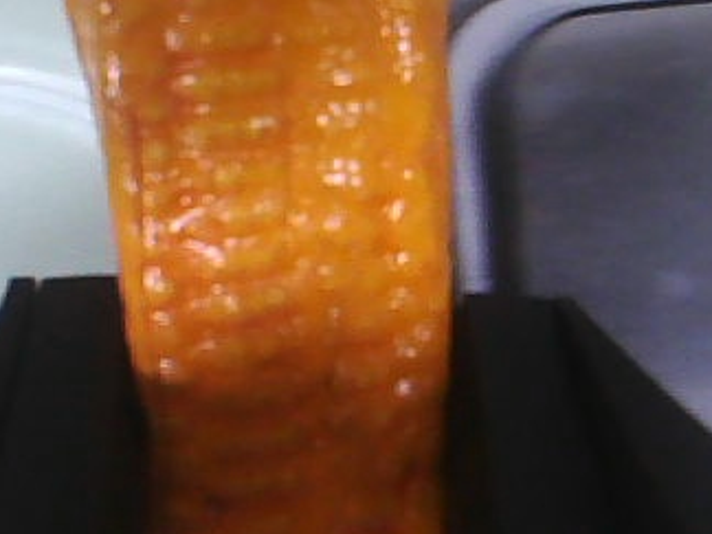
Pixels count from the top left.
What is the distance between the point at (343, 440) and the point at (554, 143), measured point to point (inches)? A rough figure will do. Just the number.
5
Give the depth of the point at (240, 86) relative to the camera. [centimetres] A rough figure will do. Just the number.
10
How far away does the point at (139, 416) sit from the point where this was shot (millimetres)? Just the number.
104
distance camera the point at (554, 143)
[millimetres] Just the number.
218
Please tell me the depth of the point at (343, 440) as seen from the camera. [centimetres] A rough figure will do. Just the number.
11
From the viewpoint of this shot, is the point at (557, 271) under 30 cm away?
Yes.
